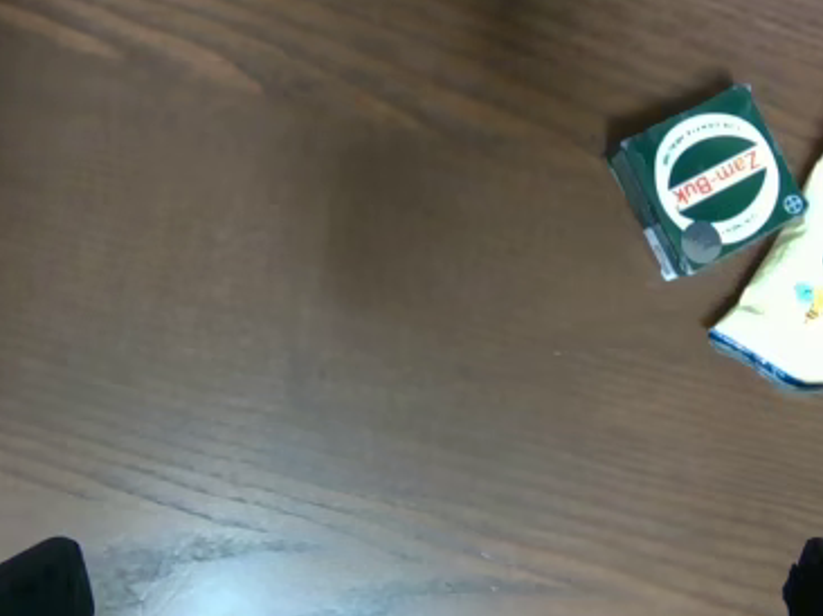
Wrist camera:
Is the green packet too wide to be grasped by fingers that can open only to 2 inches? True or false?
True
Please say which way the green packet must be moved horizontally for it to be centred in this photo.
Left
